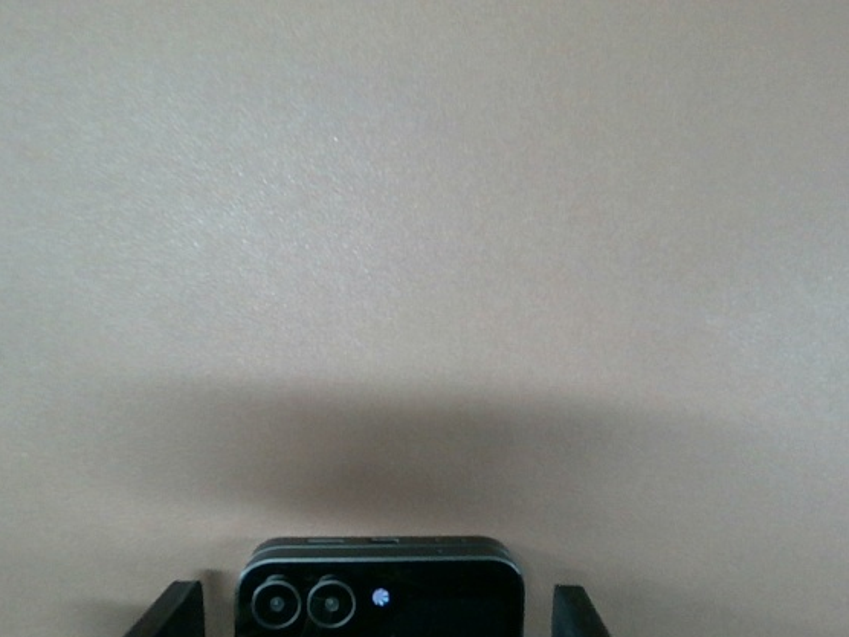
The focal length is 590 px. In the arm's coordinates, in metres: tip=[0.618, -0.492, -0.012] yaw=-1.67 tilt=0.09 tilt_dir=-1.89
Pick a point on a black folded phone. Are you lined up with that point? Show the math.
Black folded phone: at (384, 633)
Where the gripper would land: (379, 597)
Gap right in the picture ~ 0.001 m
Gap up in the picture ~ 0.004 m
Picture right, in the arm's axes = (cos(yaw), sin(yaw)) = (cos(-1.67), sin(-1.67)) = (-0.099, -0.995)
Picture up, in the arm's axes = (-sin(yaw), cos(yaw)) = (0.995, -0.099)
Move = gap right * picture right + gap up * picture up = 0.001 * (-0.099, -0.995) + 0.004 * (0.995, -0.099) = (0.004, -0.001) m
Target = tip + move = (0.618, -0.492) + (0.004, -0.001) = (0.622, -0.493) m
Length of the move = sqrt(0.004**2 + (-0.001)**2) = 0.004 m
Lined up (within 0.02 m)? 0.004 < 0.02, so yes
